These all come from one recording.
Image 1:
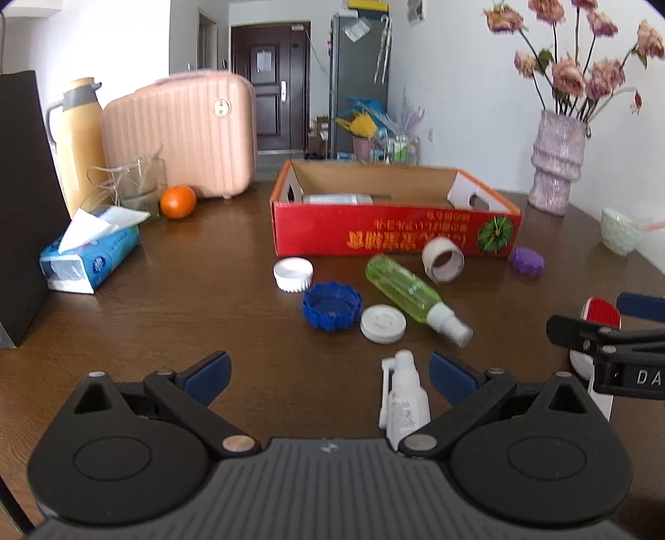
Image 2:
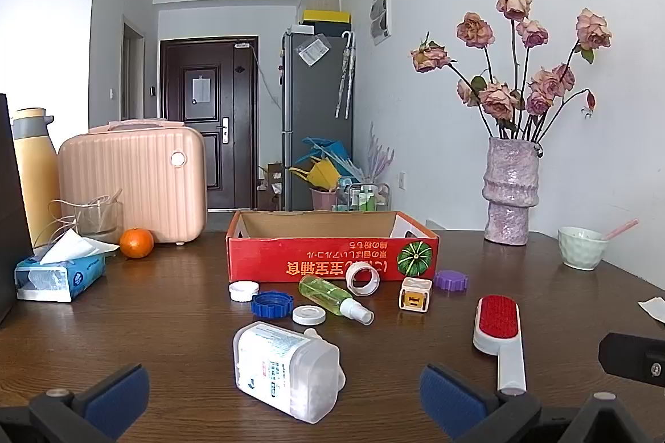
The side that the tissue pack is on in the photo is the left.
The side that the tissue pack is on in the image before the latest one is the left.
